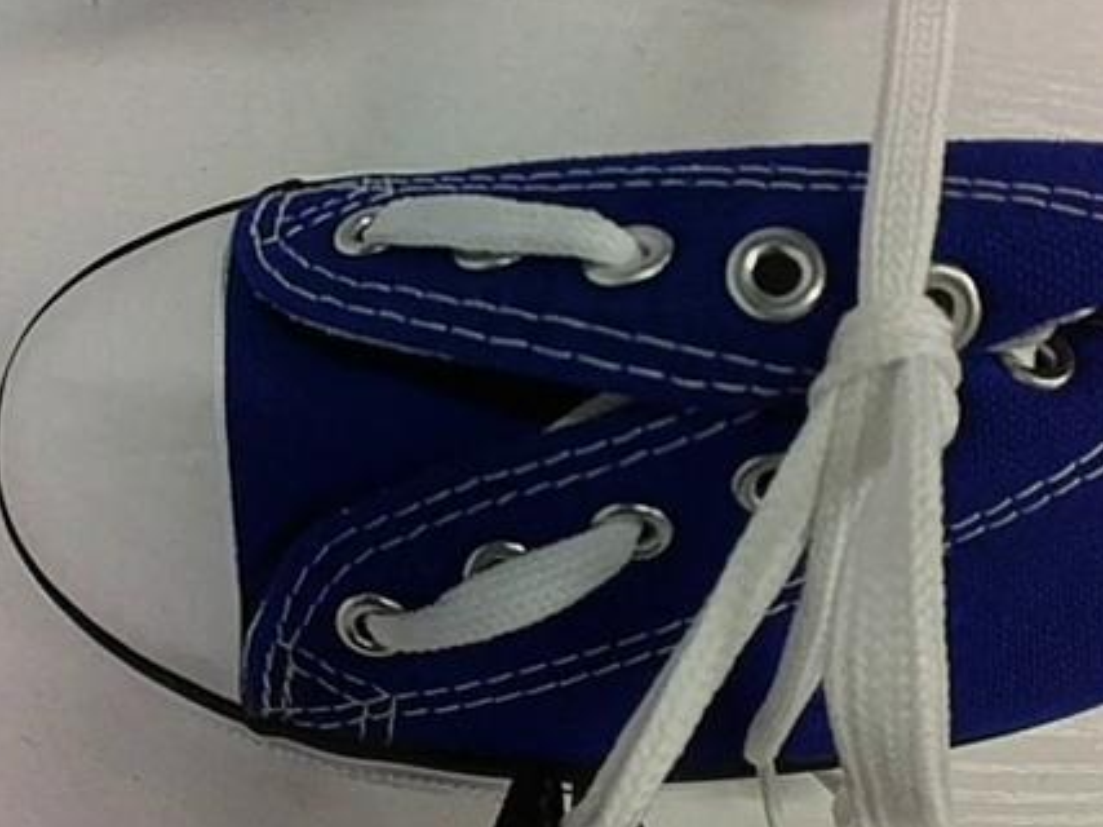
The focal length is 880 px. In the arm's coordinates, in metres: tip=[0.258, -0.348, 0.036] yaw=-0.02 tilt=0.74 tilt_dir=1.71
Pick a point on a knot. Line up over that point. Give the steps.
Knot: pixel (887, 345)
Where the gripper would land: (615, 736)
Error right in the picture ≈ 0.032 m
Error up in the picture ≈ 0.044 m
Picture right, in the arm's axes = (cos(yaw), sin(yaw)) = (cos(-0.02), sin(-0.02)) = (1.000, -0.020)
Picture up, in the arm's axes = (-sin(yaw), cos(yaw)) = (0.020, 1.000)
Move = error right × picture right + error up × picture up = 0.032 × (1.000, -0.020) + 0.044 × (0.020, 1.000) = (0.033, 0.043) m
Target = tip + move = (0.258, -0.348) + (0.033, 0.043) = (0.291, -0.305) m
Length of the move = √(0.033² + 0.043²) = 0.054 m
Already lined up (within 0.02 m)? 0.054 ≥ 0.02, so no
